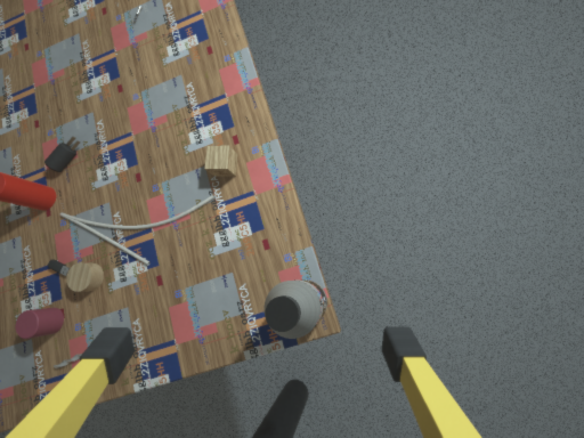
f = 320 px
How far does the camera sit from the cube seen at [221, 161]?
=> ~444 mm
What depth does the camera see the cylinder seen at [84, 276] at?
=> ~465 mm
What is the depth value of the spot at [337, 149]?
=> ~1249 mm
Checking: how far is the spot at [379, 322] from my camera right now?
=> ~1111 mm
